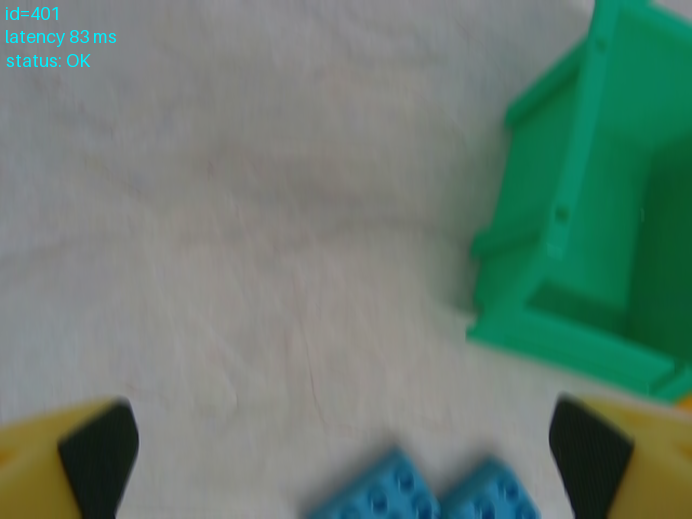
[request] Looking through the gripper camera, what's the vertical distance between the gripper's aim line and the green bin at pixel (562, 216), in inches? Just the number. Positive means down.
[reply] -0.4
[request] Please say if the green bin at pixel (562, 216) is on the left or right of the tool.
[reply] right
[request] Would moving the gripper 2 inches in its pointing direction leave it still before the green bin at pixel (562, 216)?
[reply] yes
